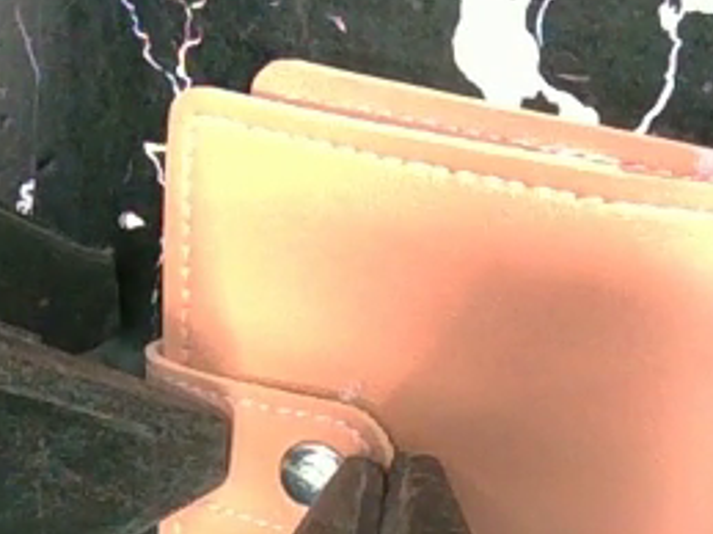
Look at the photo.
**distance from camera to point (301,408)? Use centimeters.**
15.1 centimeters

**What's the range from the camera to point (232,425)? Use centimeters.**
15.4 centimeters

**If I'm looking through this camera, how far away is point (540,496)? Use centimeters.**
14.5 centimeters

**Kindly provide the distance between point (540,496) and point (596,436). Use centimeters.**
1.1 centimeters

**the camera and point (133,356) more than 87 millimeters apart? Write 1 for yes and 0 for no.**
1

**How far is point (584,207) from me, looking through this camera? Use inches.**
5.2 inches

